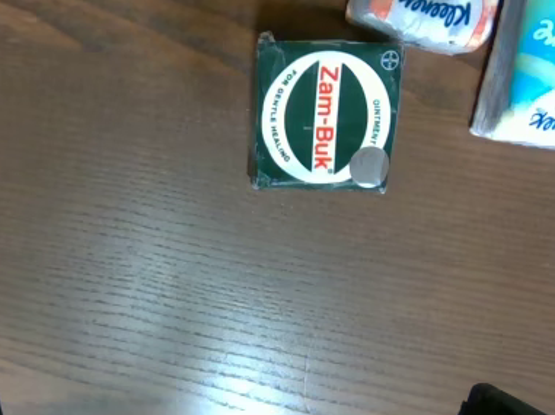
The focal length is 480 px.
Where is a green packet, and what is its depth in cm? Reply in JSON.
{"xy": [328, 92], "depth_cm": 20.0}
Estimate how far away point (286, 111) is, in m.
0.202
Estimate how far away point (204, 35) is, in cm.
21.6
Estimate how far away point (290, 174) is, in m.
0.207
